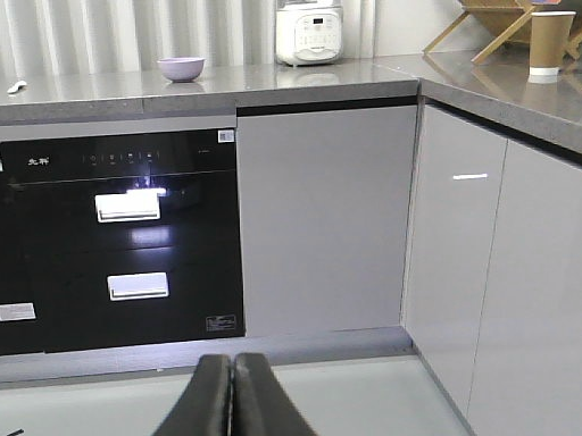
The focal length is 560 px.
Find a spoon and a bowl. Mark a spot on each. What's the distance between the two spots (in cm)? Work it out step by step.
Spoon: at (15, 86), depth ≈ 159.6 cm
Bowl: at (180, 68), depth ≈ 153.8 cm
Gap across the image ≈ 46.8 cm
Depth gap = 159.6 - 153.8 = 5.8 cm
Distance = √(gap across the image² + depth gap²) = √(46.8² + 5.8²) = 47.2 cm
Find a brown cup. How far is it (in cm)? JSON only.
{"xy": [550, 42], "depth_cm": 124.4}
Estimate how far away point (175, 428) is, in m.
0.09
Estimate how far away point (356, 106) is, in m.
1.42
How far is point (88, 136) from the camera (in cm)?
140.4
